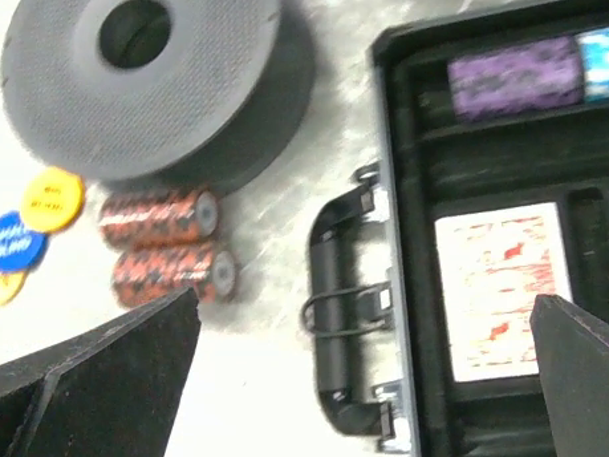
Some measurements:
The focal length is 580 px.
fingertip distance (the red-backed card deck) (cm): 18
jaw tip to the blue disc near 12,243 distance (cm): 38
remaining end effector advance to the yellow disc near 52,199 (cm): 21
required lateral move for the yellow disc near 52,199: left
